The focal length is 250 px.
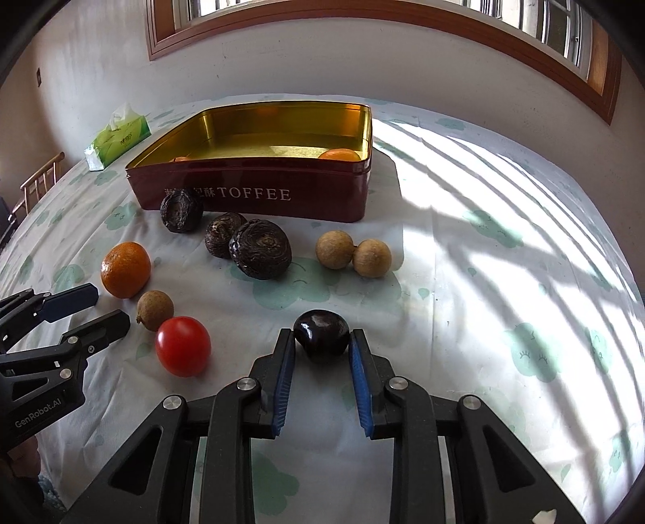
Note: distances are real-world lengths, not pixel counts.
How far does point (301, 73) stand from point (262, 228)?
0.632m

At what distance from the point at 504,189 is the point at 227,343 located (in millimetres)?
335

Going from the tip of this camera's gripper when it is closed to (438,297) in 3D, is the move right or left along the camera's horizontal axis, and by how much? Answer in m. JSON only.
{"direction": "right", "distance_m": 0.074}

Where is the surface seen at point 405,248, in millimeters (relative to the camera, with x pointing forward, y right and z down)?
(170, 61, -18)

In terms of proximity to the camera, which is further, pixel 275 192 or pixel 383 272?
pixel 275 192

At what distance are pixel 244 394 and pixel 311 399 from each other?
49mm

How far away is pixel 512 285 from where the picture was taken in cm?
14.9

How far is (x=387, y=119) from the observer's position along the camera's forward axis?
35.8 cm

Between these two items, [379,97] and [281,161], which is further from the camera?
[379,97]

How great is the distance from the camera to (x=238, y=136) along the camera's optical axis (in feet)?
0.991

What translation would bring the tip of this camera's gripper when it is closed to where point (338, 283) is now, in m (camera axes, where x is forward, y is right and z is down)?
(0.022, 0.010, -0.031)

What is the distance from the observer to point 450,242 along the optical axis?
0.175 meters

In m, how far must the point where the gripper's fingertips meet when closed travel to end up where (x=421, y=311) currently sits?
0.061

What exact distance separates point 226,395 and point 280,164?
0.463 ft

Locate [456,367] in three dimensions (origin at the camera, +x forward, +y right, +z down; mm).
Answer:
(116, 76, 52)

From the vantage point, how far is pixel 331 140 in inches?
11.07

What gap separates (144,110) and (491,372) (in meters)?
1.285

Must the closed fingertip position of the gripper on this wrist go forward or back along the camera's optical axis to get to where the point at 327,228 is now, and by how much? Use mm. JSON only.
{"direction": "forward", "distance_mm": 53}

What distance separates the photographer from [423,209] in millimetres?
199

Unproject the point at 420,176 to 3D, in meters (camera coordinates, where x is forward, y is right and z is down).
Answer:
(0.234, 0.105, -0.103)

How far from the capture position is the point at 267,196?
17.7 cm

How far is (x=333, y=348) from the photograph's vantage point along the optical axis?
0.365 ft

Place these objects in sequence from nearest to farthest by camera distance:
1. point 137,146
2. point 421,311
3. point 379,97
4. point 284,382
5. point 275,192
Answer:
1. point 284,382
2. point 421,311
3. point 275,192
4. point 137,146
5. point 379,97

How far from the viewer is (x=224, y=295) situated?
0.478 feet

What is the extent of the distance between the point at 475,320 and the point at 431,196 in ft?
0.429

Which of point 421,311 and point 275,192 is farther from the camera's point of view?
point 275,192

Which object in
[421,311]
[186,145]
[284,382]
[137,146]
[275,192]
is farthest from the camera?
[137,146]
